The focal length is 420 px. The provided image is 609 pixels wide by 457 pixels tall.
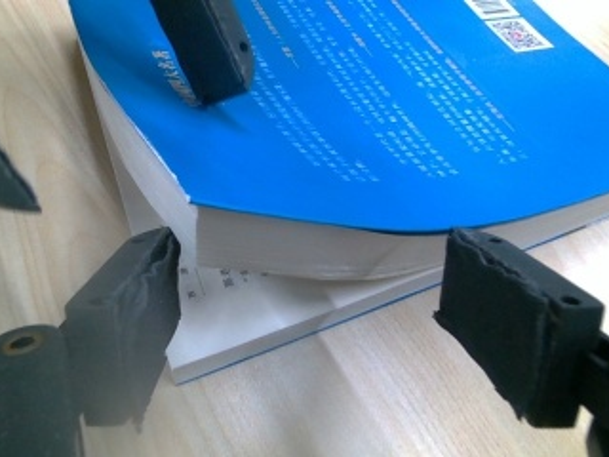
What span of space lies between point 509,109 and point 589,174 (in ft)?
0.129

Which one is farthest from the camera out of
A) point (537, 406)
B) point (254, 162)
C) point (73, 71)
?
point (73, 71)

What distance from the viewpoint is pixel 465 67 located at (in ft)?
0.615

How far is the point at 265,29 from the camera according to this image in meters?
0.173

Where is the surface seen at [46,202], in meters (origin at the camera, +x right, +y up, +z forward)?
(-0.097, 0.010, 0.148)

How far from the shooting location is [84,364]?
0.063 m

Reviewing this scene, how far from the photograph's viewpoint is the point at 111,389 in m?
0.065

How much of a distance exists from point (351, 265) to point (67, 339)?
0.287 ft

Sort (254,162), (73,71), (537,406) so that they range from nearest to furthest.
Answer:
(537,406) < (254,162) < (73,71)

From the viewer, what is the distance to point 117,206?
6.06 inches

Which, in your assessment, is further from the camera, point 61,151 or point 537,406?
point 61,151

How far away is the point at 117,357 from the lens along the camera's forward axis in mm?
64

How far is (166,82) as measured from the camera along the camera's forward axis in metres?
0.136

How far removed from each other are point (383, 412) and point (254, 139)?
10.0 centimetres

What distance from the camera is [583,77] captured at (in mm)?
203

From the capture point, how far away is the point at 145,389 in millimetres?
73

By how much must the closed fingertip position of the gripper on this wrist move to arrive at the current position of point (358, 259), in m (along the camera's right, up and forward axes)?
(0.016, -0.003, 0.018)

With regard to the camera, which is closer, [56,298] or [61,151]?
[56,298]

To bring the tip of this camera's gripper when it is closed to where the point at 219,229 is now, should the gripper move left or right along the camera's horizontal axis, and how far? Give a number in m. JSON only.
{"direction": "left", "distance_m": 0.023}

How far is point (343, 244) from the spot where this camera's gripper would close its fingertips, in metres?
0.015

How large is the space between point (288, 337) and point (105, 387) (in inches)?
3.34

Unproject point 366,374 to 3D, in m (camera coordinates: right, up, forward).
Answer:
(0.021, -0.051, 0.147)

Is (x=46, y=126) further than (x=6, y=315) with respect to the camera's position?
Yes

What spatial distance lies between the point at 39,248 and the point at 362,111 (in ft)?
0.417

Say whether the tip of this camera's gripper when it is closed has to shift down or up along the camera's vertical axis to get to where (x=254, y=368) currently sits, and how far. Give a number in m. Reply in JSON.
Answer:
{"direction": "down", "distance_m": 0.041}

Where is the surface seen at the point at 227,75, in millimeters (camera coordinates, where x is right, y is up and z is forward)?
(-22, 44, 118)

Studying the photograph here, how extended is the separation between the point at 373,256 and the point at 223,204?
0.052 metres
